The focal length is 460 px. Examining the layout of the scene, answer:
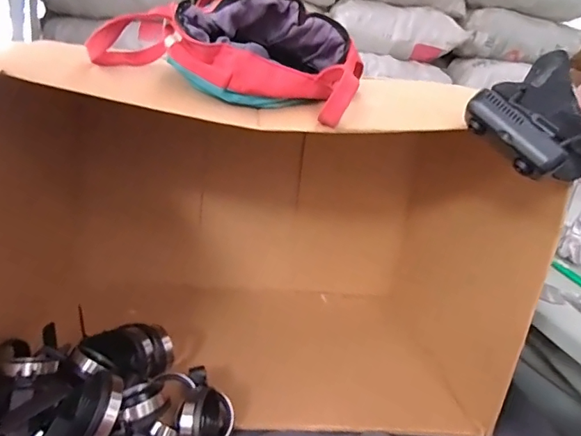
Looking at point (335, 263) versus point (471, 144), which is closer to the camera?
point (471, 144)

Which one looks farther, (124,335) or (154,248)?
(154,248)

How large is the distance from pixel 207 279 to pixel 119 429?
1.502 ft

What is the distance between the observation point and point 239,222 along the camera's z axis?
3.010 ft

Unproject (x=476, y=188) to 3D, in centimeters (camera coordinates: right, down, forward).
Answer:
(33.1, -5.4, 82.3)

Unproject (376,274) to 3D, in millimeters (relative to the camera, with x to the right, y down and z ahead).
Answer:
(170, 109, 925)

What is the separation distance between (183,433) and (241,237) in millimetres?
444

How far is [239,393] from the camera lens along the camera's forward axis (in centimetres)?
65.9

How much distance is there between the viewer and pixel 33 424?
1.677ft

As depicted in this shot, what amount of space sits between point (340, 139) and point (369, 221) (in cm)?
17.3

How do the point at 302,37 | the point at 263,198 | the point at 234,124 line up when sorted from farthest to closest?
1. the point at 263,198
2. the point at 302,37
3. the point at 234,124

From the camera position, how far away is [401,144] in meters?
0.860

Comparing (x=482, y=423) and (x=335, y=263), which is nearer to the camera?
(x=482, y=423)

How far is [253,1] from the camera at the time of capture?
52.1 centimetres

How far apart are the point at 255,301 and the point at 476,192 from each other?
470 millimetres

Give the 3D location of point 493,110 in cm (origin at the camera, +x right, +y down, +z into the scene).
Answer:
(19.7, -10.5, 44.5)

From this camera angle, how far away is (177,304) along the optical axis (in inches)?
31.80

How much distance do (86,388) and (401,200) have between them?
2.013ft

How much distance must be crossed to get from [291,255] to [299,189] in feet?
0.448

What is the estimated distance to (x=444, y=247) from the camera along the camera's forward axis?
0.867 meters

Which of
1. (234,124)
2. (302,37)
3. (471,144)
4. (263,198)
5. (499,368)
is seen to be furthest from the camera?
(263,198)

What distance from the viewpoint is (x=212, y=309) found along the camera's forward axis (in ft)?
2.694

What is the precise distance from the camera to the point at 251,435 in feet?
1.998
